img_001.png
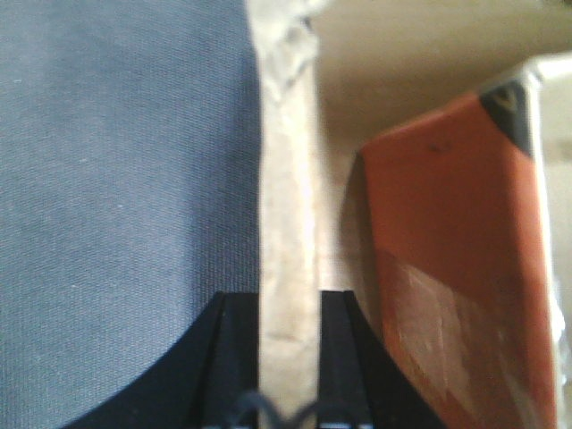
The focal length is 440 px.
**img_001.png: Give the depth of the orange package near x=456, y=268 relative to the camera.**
12.5 centimeters.

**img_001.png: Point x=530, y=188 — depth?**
9.1 centimeters.

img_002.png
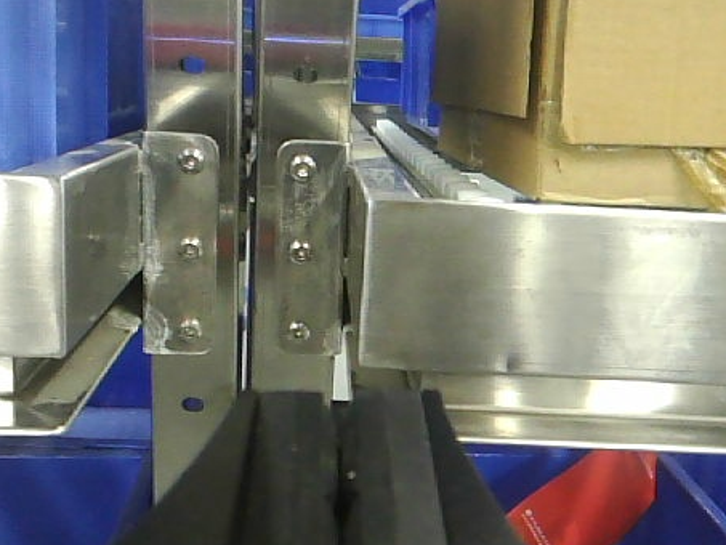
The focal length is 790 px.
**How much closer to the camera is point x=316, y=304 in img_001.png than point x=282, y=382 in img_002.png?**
39.6 centimeters.

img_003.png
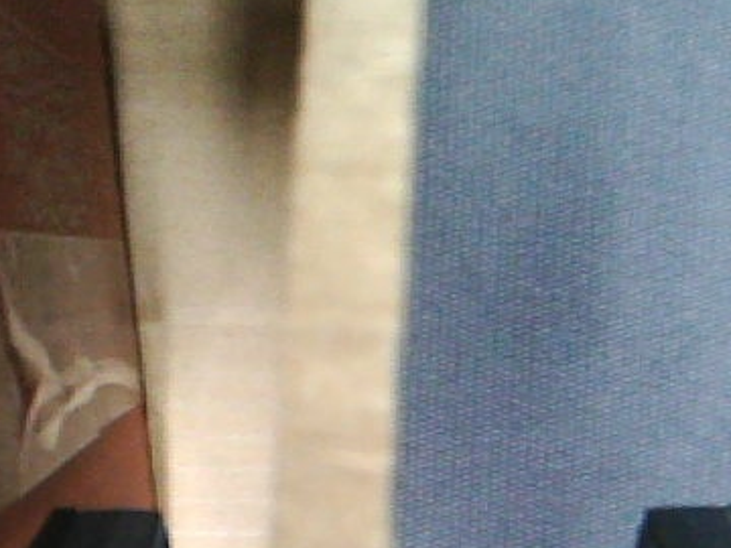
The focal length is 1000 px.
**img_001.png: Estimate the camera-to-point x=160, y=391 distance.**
7.2 centimeters.

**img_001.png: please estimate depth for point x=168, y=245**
25.3 centimeters.

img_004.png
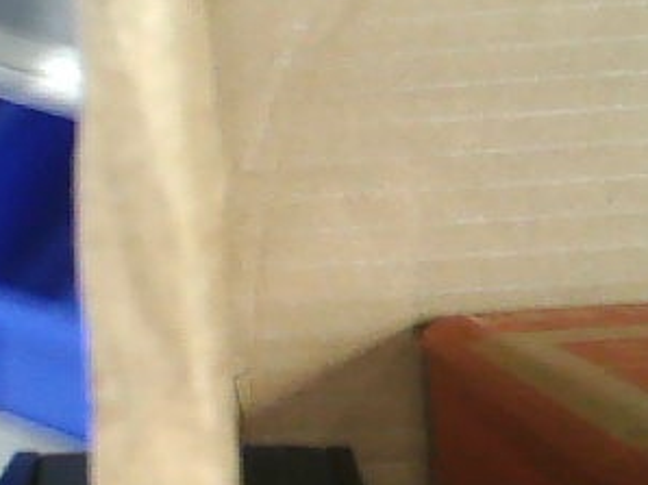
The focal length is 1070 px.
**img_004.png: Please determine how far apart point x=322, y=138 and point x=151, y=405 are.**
15.7 centimeters.

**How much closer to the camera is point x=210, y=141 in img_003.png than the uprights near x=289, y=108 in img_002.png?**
14.2 centimeters.

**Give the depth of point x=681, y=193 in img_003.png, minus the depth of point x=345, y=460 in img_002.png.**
17.3 centimeters.

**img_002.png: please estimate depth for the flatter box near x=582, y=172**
35.7 centimeters.

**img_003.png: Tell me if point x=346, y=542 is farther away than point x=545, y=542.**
No.

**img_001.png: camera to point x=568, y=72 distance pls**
8.9 centimeters.

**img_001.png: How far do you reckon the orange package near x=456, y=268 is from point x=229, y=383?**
7.6 centimeters.

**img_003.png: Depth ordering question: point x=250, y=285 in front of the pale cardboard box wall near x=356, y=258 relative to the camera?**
No.

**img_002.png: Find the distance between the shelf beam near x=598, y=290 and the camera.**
32.1 centimeters.

